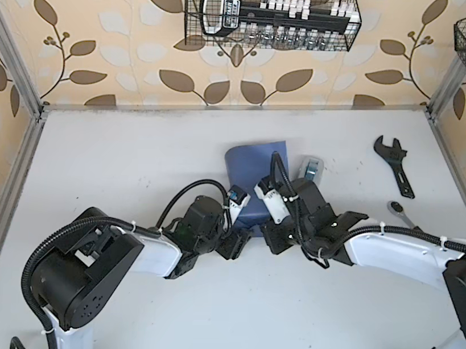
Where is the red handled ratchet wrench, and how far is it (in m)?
(393, 206), 1.004 m
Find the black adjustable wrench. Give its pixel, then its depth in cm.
(394, 154), 110.7 cm
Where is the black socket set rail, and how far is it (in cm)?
(223, 10), 85.1 cm
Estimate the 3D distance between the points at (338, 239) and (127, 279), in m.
0.324
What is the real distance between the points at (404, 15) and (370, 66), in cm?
15.6
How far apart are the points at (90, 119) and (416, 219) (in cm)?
91.2
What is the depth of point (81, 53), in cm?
112.3
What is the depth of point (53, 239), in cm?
47.8
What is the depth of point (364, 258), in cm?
62.5
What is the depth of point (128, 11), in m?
1.021
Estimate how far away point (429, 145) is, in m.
1.146
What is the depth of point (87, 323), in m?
0.521
